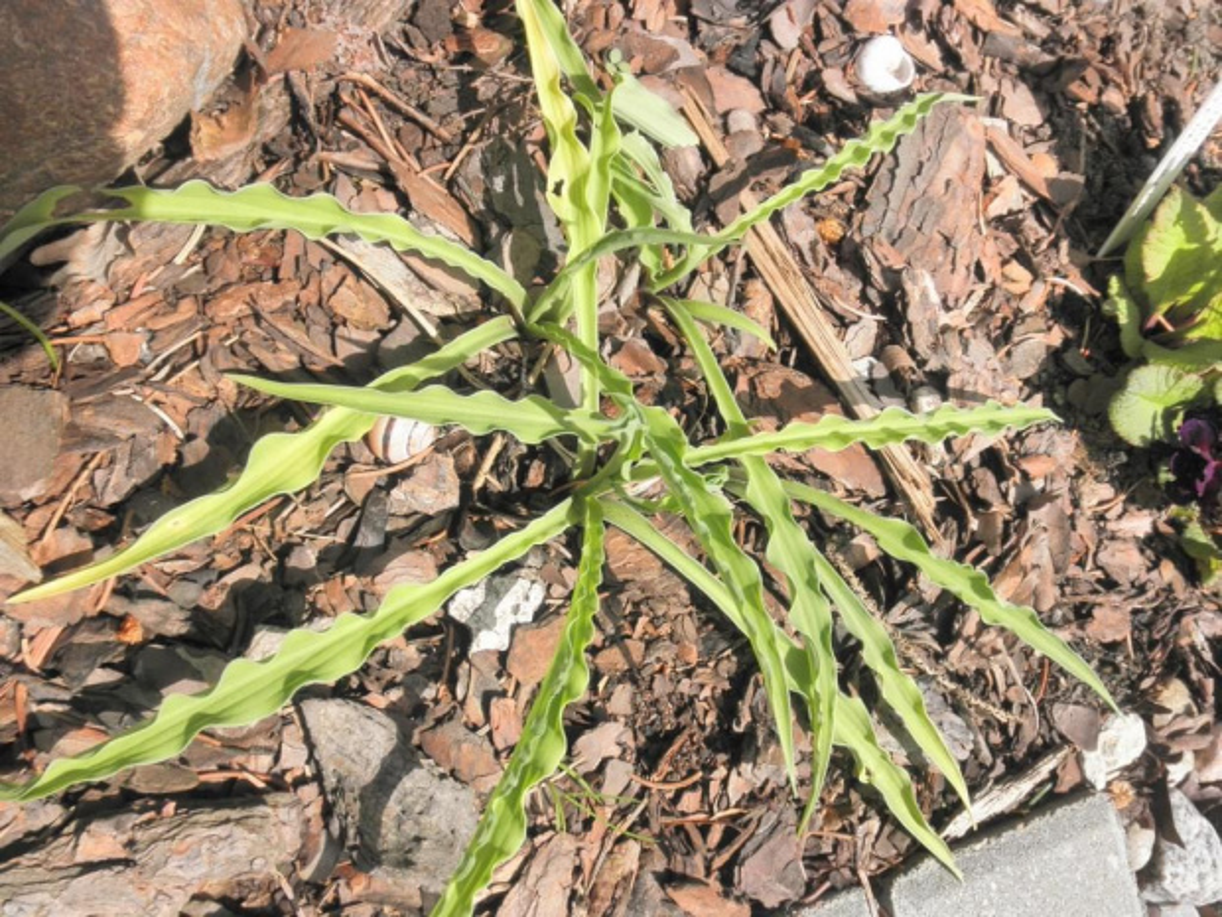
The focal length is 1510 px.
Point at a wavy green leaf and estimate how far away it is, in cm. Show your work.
Position in the image: (781, 553)
Edge pixels: (682, 304), (805, 829)
Apparent span = √((805 - 682)² + (829 - 304)²) = 539 px
Real span ≈ 22.7 cm
Depth = focal length × real span / apparent span = 1510 × 22.7 / 539 = 63.6 cm
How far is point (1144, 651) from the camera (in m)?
0.79
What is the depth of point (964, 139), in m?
0.81
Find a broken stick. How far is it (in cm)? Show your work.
Position in the image: (818, 336)
Edge pixels: (684, 91), (941, 541)
Apparent span = √((941 - 684)² + (541 - 91)²) = 518 px
Real span ≈ 26.2 cm
Depth = focal length × real span / apparent span = 1510 × 26.2 / 518 = 76.4 cm
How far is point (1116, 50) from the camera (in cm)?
88.0
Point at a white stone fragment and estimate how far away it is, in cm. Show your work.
Position in the image: (497, 608)
Edge pixels: (456, 620), (544, 588)
Apparent span = √((544 - 456)² + (620 - 588)²) = 94 px
Real span ≈ 4.3 cm
Depth = focal length × real span / apparent span = 1510 × 4.3 / 94 = 69.1 cm
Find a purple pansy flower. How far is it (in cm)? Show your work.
Position in the image: (1199, 462)
Edge pixels: (1195, 419), (1203, 505)
Apparent span = √((1203 - 1195)² + (505 - 419)²) = 86 px
Real span ≈ 4.5 cm
Depth = focal length × real span / apparent span = 1510 × 4.5 / 86 = 79.0 cm
